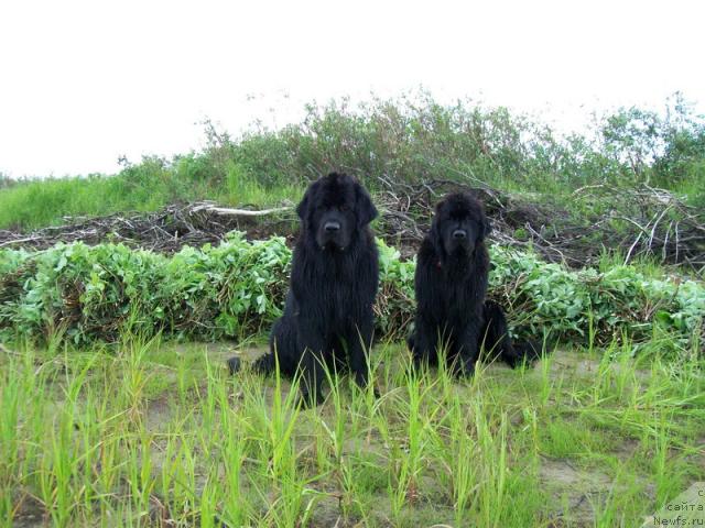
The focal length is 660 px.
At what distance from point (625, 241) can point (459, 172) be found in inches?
106

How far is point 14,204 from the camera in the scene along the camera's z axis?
13.5m

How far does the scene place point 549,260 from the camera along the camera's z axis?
26.1ft

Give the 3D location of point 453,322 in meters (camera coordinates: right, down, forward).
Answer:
(0.82, 0.48, 5.37)

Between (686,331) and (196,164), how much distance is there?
31.6ft

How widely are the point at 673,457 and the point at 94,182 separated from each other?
43.1 ft

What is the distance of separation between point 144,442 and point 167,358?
8.73ft

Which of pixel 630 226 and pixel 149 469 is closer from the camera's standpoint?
pixel 149 469

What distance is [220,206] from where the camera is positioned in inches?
386

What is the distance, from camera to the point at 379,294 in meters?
6.54

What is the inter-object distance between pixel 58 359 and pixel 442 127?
28.7ft

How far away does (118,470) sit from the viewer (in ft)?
10.4

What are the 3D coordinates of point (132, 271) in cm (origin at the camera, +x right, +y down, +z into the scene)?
(-216, 7, 646)

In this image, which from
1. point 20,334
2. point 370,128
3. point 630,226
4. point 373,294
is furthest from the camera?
point 370,128

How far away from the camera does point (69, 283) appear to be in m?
6.42

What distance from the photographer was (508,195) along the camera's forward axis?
9.33m

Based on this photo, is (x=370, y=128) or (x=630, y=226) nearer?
(x=630, y=226)

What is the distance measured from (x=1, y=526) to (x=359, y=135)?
32.0 feet

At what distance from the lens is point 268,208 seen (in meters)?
9.59

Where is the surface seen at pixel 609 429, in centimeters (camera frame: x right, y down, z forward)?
(160, 103, 410)

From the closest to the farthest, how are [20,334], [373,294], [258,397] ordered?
[258,397] < [373,294] < [20,334]

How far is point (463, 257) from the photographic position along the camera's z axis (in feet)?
17.3

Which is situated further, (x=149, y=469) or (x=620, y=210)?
(x=620, y=210)
